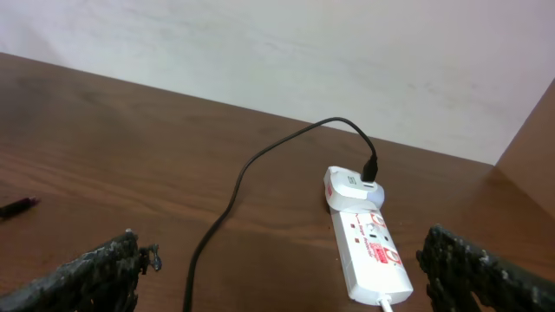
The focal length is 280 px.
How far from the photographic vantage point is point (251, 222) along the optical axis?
33.7cm

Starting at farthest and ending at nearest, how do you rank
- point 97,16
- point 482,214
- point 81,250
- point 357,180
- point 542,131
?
point 542,131
point 97,16
point 482,214
point 357,180
point 81,250

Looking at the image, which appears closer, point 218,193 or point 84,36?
point 218,193

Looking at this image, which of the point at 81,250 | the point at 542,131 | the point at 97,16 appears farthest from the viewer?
the point at 542,131

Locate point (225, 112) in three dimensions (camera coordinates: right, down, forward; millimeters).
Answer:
(-101, -87, 579)

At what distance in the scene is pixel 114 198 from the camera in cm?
31.8

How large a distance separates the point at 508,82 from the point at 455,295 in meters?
0.685

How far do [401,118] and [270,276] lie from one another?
19.34 inches

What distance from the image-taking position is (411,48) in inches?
21.52

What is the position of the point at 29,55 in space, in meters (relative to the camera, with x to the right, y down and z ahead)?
(-0.507, -0.206, 0.577)

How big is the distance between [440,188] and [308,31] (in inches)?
15.42

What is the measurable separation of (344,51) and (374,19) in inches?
2.96

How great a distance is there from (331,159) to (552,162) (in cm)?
44.7

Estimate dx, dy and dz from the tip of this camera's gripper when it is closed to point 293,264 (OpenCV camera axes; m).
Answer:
(0.020, 0.083, 0.204)

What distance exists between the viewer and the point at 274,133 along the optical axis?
542 mm

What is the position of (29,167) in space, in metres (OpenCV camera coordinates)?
(-0.289, 0.016, 0.329)

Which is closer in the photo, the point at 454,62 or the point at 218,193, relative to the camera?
the point at 218,193

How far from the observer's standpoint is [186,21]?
53.5cm

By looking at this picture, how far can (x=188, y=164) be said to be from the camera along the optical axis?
40.3 cm

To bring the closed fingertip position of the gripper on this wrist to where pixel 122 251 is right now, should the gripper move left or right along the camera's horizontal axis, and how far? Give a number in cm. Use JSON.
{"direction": "left", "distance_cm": 4.6}

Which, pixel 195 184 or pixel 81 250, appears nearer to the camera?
pixel 81 250

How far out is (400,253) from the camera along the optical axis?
13.92 inches

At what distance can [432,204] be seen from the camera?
1.556 feet

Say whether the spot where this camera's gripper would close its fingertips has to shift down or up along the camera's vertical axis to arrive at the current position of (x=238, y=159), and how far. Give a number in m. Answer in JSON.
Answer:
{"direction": "up", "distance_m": 0.027}

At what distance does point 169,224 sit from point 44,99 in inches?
14.05

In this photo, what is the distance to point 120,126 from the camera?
446mm

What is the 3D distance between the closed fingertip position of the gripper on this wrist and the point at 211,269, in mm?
201
